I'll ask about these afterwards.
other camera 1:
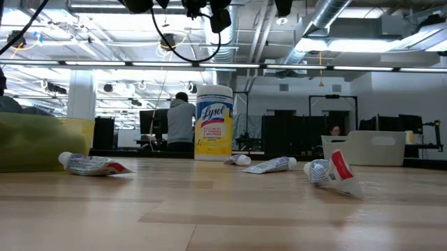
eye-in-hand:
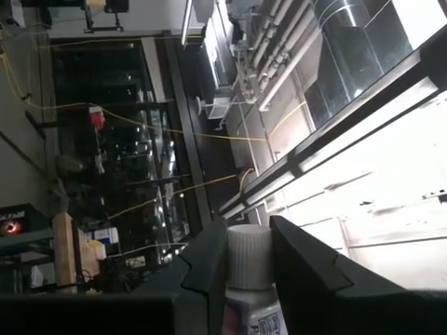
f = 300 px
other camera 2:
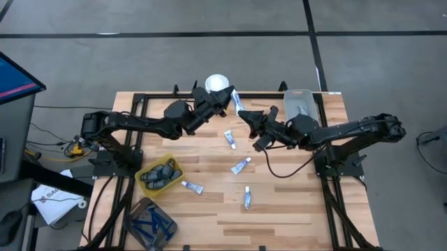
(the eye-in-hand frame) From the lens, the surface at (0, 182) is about 276 cm away.
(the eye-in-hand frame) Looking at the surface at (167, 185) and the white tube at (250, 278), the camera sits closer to the white tube at (250, 278).
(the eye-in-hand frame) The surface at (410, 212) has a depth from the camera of 186 cm.
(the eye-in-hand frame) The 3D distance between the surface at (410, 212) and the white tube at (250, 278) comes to 213 cm.
